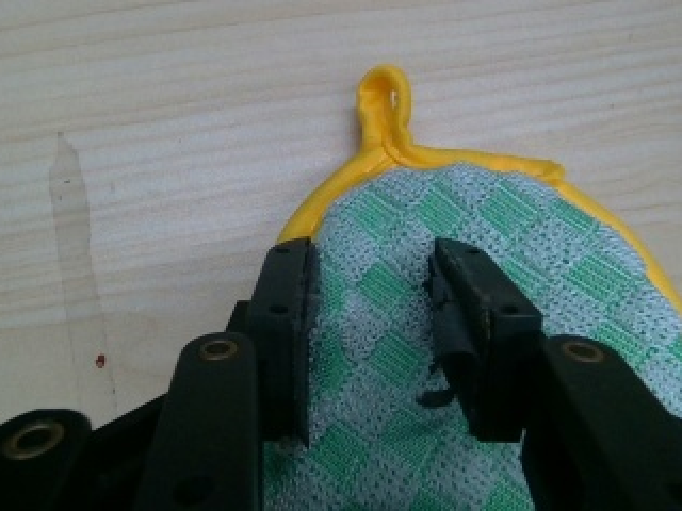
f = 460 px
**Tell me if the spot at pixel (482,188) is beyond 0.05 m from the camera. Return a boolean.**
True

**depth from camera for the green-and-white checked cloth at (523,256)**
0.101 m

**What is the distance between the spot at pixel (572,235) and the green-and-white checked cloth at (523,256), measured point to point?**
0.017 m

